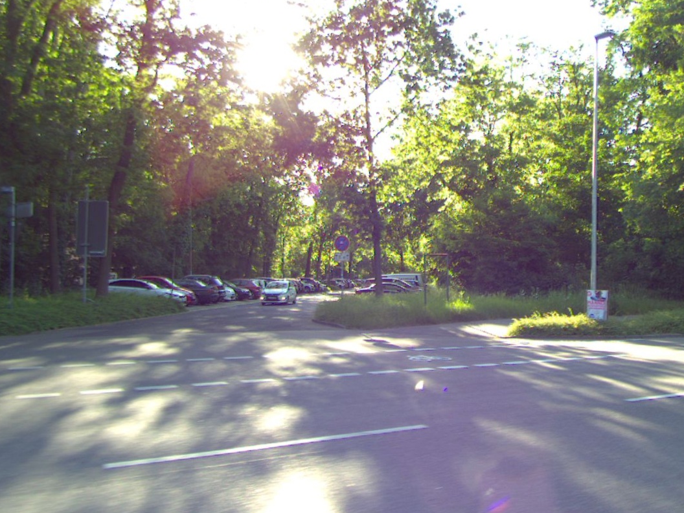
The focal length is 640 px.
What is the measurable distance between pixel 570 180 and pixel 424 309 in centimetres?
2352

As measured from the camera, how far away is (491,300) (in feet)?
77.2

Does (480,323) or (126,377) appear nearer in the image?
(126,377)

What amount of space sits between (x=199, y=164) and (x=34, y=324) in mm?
28908

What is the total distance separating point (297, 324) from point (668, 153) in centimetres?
1223

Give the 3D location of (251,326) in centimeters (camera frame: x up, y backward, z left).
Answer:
(-200, -1925, 269)

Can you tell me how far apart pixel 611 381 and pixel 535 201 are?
1330 inches

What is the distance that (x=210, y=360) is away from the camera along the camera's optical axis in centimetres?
1084

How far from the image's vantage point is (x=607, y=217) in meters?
41.7

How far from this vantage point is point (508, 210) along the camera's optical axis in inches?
1327

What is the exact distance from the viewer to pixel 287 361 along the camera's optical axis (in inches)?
426

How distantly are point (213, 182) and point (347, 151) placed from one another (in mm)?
30899

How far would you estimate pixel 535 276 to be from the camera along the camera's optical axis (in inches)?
1327

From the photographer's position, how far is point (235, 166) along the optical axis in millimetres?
68670

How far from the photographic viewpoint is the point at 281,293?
39855 millimetres

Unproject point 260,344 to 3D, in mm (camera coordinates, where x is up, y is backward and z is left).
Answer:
(-1805, -13715, 1731)

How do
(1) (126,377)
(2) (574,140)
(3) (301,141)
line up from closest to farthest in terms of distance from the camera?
(1) (126,377), (3) (301,141), (2) (574,140)

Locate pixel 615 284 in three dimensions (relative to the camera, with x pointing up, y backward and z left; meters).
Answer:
(-1.31, -31.29, -13.72)

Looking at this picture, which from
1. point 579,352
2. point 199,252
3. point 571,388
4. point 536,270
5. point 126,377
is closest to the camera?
point 571,388

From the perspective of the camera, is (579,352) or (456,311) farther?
(456,311)

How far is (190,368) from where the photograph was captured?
32.7 feet

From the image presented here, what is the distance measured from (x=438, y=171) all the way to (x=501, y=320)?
21.4m

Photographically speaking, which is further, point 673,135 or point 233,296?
point 233,296
